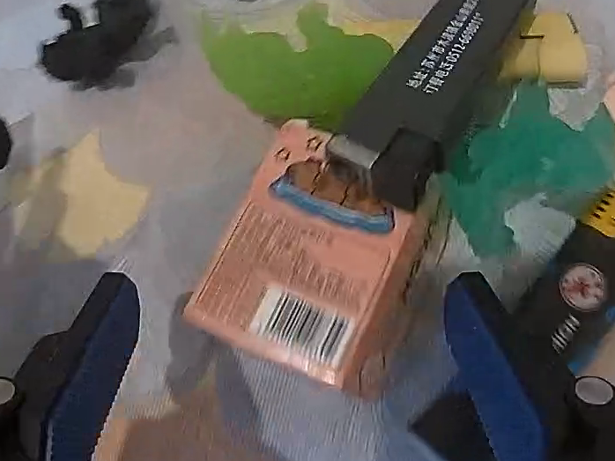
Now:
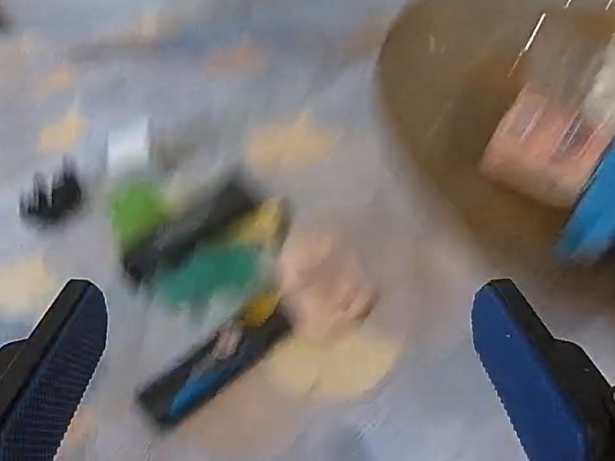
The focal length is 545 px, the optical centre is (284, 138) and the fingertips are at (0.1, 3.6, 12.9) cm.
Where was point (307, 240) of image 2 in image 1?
out of view
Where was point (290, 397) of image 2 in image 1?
out of view
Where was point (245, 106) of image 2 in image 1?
out of view
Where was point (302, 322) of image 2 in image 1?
out of view
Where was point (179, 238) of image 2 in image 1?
[456, 105]
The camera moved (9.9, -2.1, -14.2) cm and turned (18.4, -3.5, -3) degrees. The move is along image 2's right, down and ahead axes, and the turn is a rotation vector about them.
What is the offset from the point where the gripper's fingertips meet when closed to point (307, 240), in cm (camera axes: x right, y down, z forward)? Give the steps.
Same point in image 1: out of view, so can't triangulate
Estimated depth ≈ 27.0 cm
Right of the camera = (x - centre x) * depth / focal length = (307 - 284) * 27.0 / 545 = 1.1 cm
Down from the camera = (y - centre y) * depth / focal length = (240 - 138) * 27.0 / 545 = 5.1 cm
Offset = (right, down, depth) - fingertips = (1.1, 5.1, 27.0) - (0.1, 3.6, 12.9) = (1.0, 1.5, 14.1) cm
If I closed now, would that point be between the fingertips? no
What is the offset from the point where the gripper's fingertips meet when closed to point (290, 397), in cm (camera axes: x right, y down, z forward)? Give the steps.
Same point in image 1: out of view, so can't triangulate
Estimated depth ≈ 21.1 cm
Right of the camera ≈ 0.2 cm
Down from the camera ≈ 10.9 cm
Offset = (right, down, depth) - fingertips = (0.2, 10.9, 21.1) - (0.1, 3.6, 12.9) = (0.1, 7.3, 8.2) cm
If I closed now, would that point be between the fingertips? no
